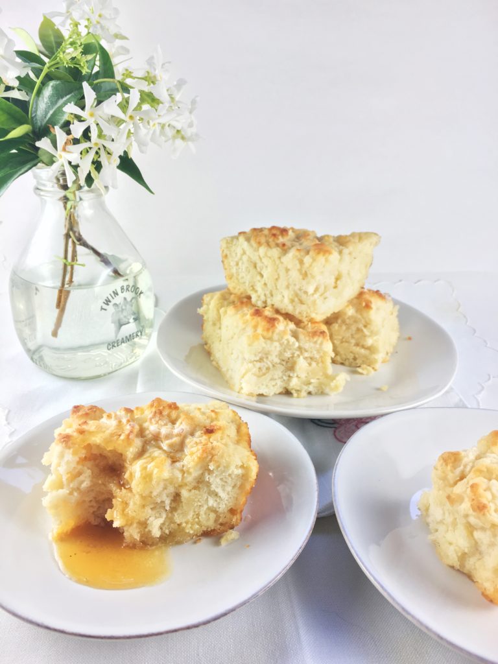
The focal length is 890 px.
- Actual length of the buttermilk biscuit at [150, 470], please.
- 92 mm
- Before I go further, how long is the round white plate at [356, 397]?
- 168 mm
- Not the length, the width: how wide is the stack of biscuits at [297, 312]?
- 110 mm
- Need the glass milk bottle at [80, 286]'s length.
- 118 mm
